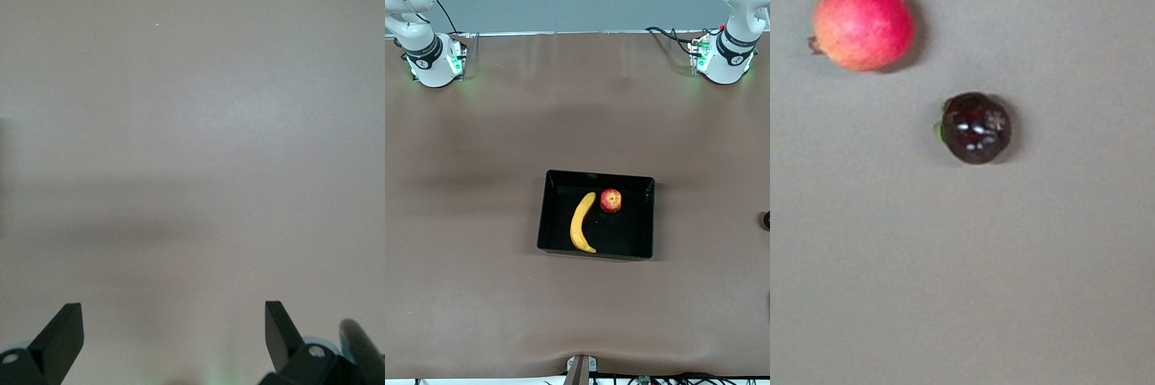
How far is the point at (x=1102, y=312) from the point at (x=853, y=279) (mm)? 236
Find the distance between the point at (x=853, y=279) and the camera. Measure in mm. 693
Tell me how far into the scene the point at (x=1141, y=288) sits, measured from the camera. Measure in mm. 633
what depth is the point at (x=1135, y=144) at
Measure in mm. 614
